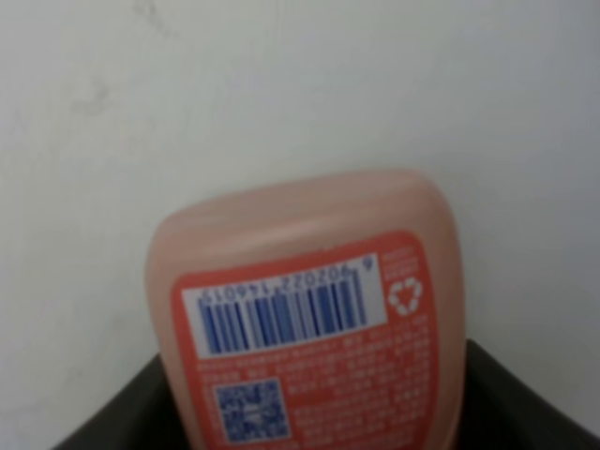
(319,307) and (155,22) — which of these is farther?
(155,22)

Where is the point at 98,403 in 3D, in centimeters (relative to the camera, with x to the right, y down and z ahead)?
(-4.4, 3.8, 12.6)

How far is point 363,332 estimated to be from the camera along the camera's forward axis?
85mm

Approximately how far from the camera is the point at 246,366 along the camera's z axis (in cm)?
8.4

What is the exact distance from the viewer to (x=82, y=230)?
115mm

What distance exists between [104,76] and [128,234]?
3.1cm

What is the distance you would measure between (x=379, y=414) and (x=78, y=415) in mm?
73

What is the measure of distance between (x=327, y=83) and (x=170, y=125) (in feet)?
0.105

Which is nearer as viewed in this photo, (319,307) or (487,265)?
(319,307)

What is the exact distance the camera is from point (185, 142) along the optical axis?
11.2cm

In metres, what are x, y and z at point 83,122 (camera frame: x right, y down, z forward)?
(-0.041, -0.021, 0.109)

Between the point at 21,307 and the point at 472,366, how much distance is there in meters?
0.090

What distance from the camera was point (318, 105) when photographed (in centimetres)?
11.2

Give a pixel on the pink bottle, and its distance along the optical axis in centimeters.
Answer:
(309, 319), 8.3 centimeters

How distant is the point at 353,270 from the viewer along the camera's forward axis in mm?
83

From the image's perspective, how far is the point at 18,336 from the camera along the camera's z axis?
0.393 feet

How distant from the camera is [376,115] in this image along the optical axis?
0.114 meters
